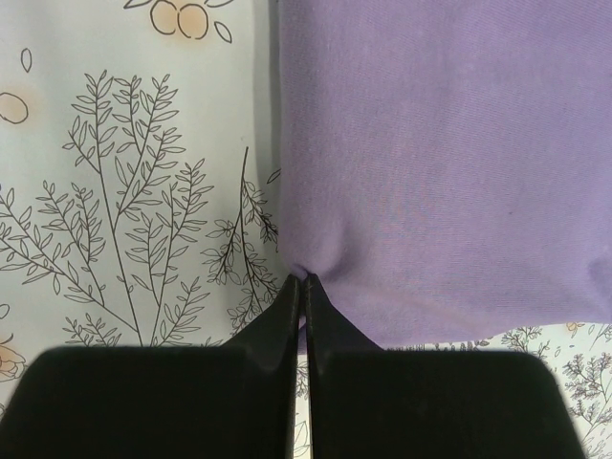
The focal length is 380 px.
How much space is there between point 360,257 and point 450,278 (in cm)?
4.4

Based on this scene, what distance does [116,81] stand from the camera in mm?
112

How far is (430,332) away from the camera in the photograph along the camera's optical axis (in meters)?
0.17

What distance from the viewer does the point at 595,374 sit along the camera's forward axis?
0.23 m

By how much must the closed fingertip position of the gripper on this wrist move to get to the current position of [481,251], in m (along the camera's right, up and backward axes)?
(0.076, 0.012, -0.011)

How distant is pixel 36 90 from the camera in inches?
4.24

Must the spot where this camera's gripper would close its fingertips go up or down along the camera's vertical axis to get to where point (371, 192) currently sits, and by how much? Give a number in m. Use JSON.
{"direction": "up", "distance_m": 0.034}

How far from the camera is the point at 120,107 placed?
0.376 ft

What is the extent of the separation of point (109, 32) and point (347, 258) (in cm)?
10.6

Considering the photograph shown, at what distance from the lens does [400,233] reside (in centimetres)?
14.6

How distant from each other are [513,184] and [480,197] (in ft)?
0.05

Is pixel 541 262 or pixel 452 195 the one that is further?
pixel 541 262

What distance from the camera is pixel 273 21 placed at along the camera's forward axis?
0.381 ft

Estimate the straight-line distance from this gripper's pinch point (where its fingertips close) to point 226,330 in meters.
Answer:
0.04

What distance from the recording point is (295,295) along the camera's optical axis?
11.8cm

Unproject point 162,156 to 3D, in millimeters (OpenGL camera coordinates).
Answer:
(-47, 25, -123)

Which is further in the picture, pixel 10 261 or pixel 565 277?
pixel 565 277

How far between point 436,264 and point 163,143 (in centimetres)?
11.4

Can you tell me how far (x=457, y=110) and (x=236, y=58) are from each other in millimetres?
79

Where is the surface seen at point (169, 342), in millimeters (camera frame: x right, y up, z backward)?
(-54, -43, -149)

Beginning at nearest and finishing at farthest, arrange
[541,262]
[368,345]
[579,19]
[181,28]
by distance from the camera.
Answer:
[368,345] → [181,28] → [579,19] → [541,262]

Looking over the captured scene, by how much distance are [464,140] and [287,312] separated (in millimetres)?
94

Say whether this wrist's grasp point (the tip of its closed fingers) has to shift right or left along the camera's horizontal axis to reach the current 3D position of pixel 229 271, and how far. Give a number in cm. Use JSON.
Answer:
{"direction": "left", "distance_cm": 2.8}

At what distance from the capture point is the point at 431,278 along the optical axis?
0.16 metres

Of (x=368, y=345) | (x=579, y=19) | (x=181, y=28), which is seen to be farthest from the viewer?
(x=579, y=19)

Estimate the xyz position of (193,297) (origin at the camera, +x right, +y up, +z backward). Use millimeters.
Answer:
(-43, -25, -144)

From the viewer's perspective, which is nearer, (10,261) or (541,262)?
(10,261)
